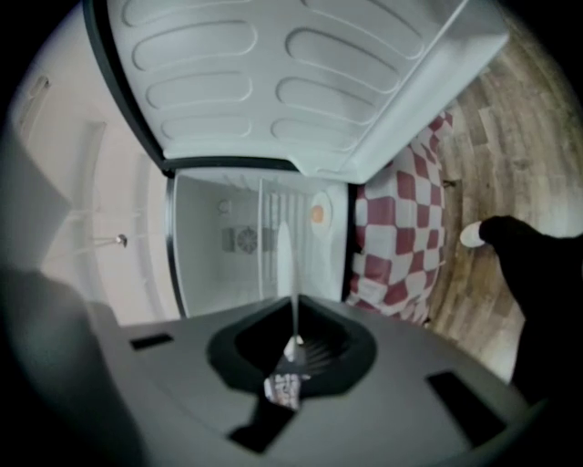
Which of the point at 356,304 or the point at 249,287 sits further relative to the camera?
the point at 249,287

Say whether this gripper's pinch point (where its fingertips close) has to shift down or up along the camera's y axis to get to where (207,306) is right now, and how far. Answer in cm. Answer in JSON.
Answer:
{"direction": "down", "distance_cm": 16.1}

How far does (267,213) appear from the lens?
1.577ft

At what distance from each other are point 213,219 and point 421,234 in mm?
620

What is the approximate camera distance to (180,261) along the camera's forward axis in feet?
0.831

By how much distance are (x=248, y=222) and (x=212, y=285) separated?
0.802 feet

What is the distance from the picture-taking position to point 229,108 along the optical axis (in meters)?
0.136

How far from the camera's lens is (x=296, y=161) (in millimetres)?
209

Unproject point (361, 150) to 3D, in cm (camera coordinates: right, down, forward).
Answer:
(12.3, -14.3, 21.6)

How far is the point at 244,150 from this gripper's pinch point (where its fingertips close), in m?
0.214

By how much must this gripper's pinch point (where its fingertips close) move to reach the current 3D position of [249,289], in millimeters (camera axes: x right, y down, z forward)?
(-144, 151, 326)

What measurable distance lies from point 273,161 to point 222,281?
44.4 centimetres

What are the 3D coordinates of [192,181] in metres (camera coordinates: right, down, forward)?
(-0.240, -0.113, 0.274)

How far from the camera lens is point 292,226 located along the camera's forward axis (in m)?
0.504

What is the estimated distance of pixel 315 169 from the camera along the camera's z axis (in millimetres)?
211

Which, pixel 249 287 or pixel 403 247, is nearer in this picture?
pixel 403 247

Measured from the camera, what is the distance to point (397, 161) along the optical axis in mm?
242

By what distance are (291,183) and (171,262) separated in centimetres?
34.9

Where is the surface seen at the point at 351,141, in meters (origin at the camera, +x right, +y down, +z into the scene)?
(0.099, -0.150, 0.203)

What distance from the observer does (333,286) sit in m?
0.369

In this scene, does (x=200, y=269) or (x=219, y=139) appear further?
(x=200, y=269)

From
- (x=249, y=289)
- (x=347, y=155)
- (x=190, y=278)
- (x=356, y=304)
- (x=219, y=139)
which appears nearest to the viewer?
(x=219, y=139)

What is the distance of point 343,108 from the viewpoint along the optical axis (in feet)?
0.481

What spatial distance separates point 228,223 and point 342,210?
372mm

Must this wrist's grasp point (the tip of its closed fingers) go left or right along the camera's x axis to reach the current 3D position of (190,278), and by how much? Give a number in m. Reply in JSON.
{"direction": "left", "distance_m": 0.249}

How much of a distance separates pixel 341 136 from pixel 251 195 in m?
0.342

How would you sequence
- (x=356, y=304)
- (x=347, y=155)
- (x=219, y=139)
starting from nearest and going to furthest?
(x=219, y=139) < (x=347, y=155) < (x=356, y=304)
